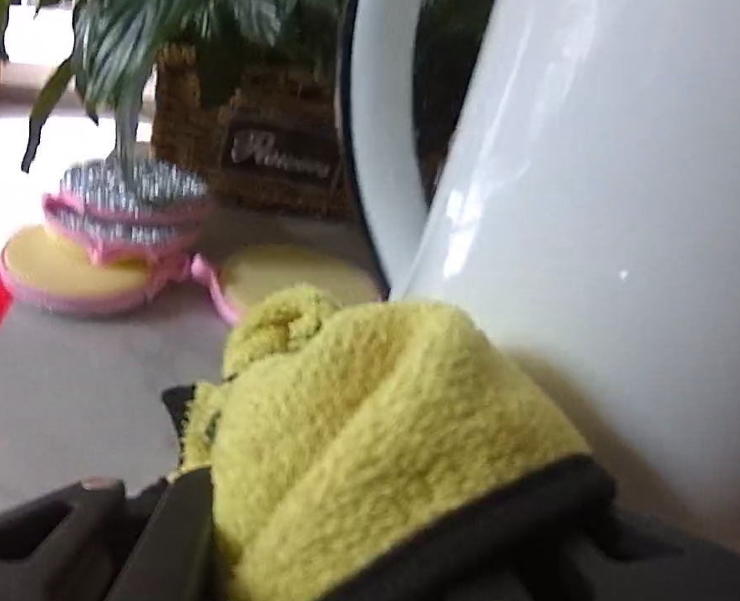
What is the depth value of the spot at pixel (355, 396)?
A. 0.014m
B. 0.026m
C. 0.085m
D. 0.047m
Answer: C
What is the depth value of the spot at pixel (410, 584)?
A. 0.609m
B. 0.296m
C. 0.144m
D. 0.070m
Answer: D
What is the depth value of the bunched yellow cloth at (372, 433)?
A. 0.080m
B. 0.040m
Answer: A
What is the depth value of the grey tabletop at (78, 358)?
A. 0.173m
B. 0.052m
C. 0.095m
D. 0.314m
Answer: D
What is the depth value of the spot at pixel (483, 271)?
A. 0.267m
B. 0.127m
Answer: B
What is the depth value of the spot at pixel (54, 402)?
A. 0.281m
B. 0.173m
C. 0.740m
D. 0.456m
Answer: A
